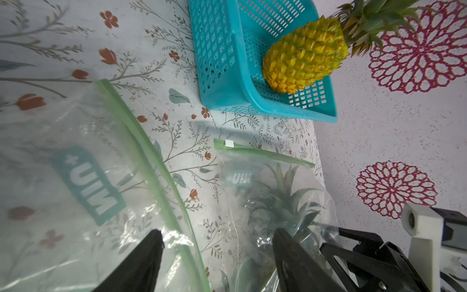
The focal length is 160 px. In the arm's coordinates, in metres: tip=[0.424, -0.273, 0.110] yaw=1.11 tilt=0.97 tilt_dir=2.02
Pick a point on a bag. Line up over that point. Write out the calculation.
Bag: pixel (86, 196)
Spot straight below the gripper: (155, 215)
Error right in the image ≈ -0.059 m
Error up in the image ≈ 0.020 m
Image right, in the arm's axes = (cos(yaw), sin(yaw)) = (cos(1.11), sin(1.11)) = (0.445, 0.896)
Image up, in the arm's axes = (-sin(yaw), cos(yaw)) = (-0.896, 0.445)
Move = error right · image right + error up · image up = -0.059 · (0.445, 0.896) + 0.020 · (-0.896, 0.445) = (-0.044, -0.044) m
Target = tip + move = (0.424, -0.273) + (-0.044, -0.044) = (0.380, -0.317) m
Length of the move = √((-0.044)² + (-0.044)²) = 0.062 m
Lined up already (within 0.02 m)? 0.062 ≥ 0.02, so no
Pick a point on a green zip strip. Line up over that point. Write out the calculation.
Green zip strip: pixel (140, 147)
Spot straight below the gripper: (155, 215)
Error right in the image ≈ -0.022 m
Error up in the image ≈ 0.065 m
Image right, in the arm's axes = (cos(yaw), sin(yaw)) = (cos(1.11), sin(1.11)) = (0.445, 0.896)
Image up, in the arm's axes = (-sin(yaw), cos(yaw)) = (-0.896, 0.445)
Move = error right · image right + error up · image up = -0.022 · (0.445, 0.896) + 0.065 · (-0.896, 0.445) = (-0.068, 0.009) m
Target = tip + move = (0.424, -0.273) + (-0.068, 0.009) = (0.356, -0.264) m
Length of the move = √((-0.068)² + 0.009²) = 0.069 m
Lined up already (within 0.02 m)? 0.069 ≥ 0.02, so no
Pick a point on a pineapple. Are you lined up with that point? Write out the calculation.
Pineapple: pixel (309, 53)
Spot straight below the gripper: (155, 215)
Error right in the image ≈ 0.205 m
Error up in the image ≈ 0.239 m
Image right, in the arm's axes = (cos(yaw), sin(yaw)) = (cos(1.11), sin(1.11)) = (0.445, 0.896)
Image up, in the arm's axes = (-sin(yaw), cos(yaw)) = (-0.896, 0.445)
Move = error right · image right + error up · image up = 0.205 · (0.445, 0.896) + 0.239 · (-0.896, 0.445) = (-0.123, 0.290) m
Target = tip + move = (0.424, -0.273) + (-0.123, 0.290) = (0.301, 0.017) m
Length of the move = √((-0.123)² + 0.290²) = 0.315 m
Lined up (within 0.02 m)? 0.315 ≥ 0.02, so no
